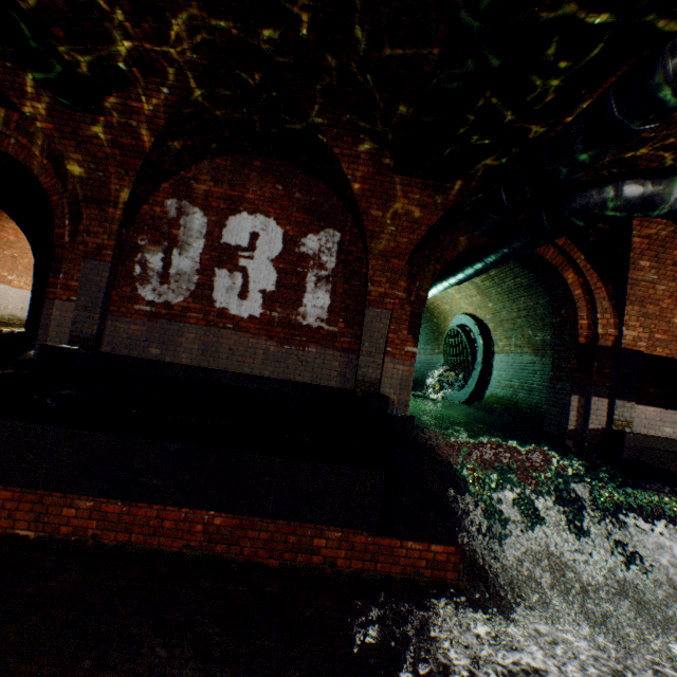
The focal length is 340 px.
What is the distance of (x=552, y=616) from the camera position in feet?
14.2

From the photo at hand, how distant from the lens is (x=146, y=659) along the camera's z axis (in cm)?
377

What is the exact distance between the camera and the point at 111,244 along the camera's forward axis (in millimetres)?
5887

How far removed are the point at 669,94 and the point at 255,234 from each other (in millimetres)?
5598

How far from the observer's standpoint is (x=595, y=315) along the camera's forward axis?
6.68 m

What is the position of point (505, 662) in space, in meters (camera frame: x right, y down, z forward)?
(2.10, 4.08, 4.26)

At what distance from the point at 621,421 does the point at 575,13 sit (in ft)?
21.6

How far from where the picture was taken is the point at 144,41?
4.12m

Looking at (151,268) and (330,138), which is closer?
(330,138)

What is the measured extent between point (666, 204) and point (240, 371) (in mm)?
6586

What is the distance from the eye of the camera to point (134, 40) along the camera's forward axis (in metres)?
4.10

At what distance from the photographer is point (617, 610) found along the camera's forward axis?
440 cm

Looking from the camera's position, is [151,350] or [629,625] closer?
[629,625]

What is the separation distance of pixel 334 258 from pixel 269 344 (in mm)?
2027

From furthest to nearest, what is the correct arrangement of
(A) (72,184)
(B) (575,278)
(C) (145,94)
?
(B) (575,278) → (A) (72,184) → (C) (145,94)

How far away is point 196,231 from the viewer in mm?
6242

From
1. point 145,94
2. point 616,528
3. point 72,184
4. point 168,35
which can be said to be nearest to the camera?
point 168,35

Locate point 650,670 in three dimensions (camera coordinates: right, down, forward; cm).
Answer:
(386, 411, 420)

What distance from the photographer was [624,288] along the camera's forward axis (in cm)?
643

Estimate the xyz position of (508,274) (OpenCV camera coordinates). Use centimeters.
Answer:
(466, -175, 928)

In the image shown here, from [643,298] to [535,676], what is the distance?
21.0ft

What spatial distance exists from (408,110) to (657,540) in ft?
20.2
